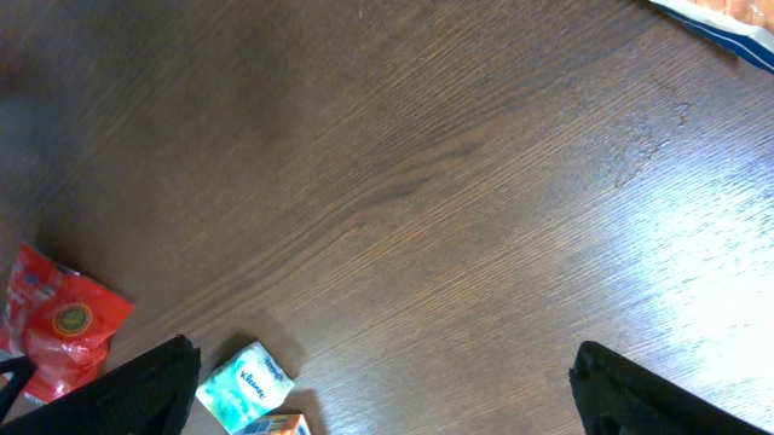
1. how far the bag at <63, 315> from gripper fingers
Approx. 37.9 centimetres
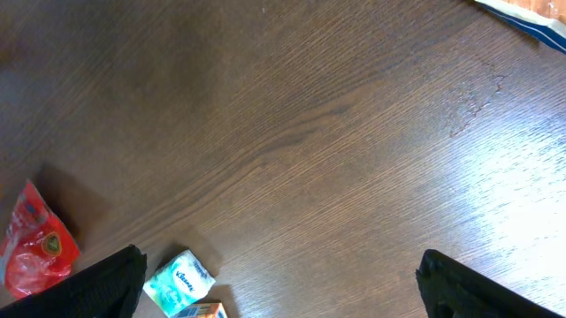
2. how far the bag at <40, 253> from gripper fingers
Approx. 38.8 centimetres
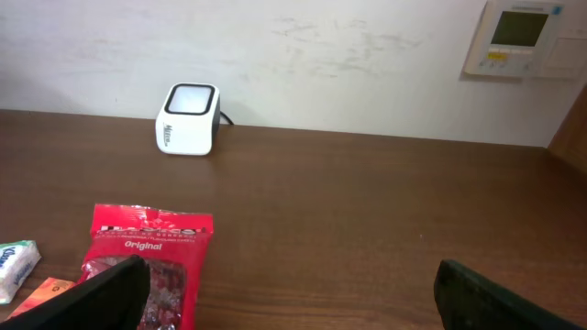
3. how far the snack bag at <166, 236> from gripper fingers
Approx. 21.0 centimetres
